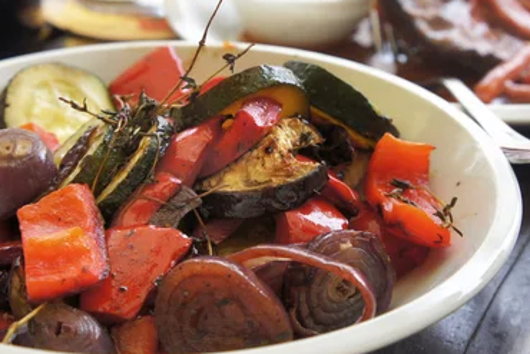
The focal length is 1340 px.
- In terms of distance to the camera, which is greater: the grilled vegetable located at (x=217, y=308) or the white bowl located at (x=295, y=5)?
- the white bowl
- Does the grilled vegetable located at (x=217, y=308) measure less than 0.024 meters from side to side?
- no
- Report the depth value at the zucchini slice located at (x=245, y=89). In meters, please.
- around 0.531 meters
